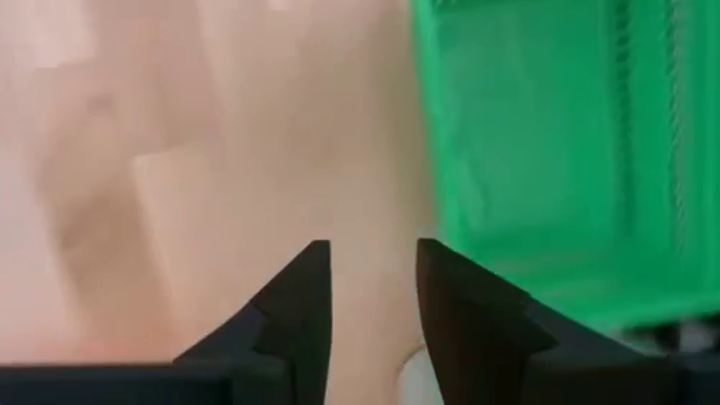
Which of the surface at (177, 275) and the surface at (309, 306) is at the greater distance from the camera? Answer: The surface at (177, 275)
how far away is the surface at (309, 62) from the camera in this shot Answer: 211mm
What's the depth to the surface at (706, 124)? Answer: 201mm
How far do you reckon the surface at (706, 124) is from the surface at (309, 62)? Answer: 171mm
